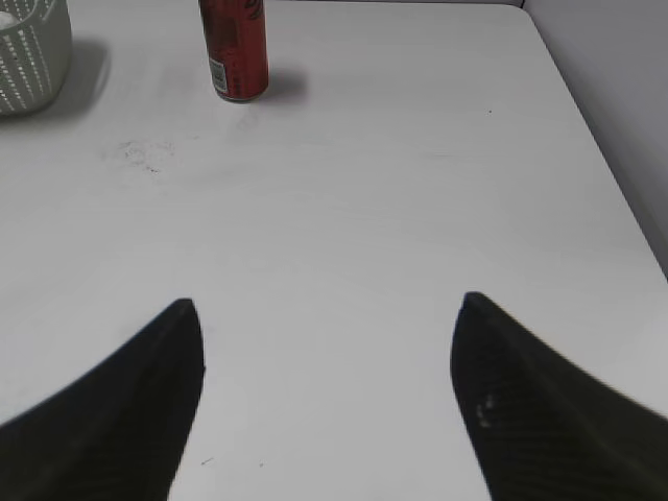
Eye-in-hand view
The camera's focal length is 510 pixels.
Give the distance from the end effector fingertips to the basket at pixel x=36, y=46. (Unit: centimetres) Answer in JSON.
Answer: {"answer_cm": 44.0}
